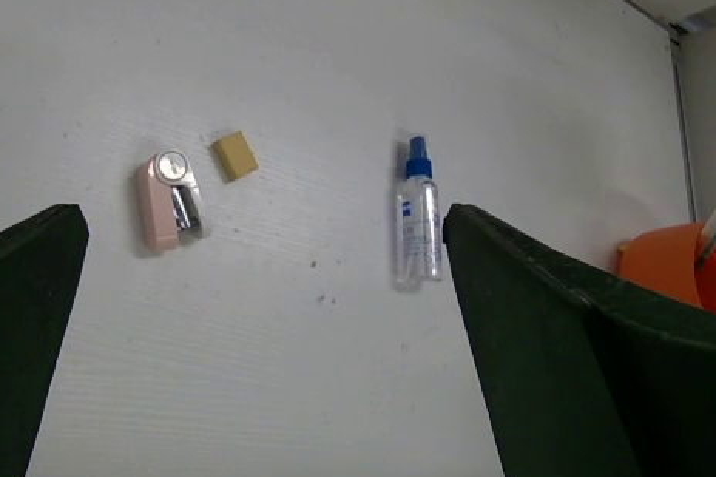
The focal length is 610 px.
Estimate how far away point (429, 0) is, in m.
0.63
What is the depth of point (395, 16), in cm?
59.5
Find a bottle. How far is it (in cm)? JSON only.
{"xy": [418, 243], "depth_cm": 50.5}
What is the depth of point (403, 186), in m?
0.54
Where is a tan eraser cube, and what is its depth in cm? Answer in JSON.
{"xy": [233, 153], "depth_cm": 44.9}
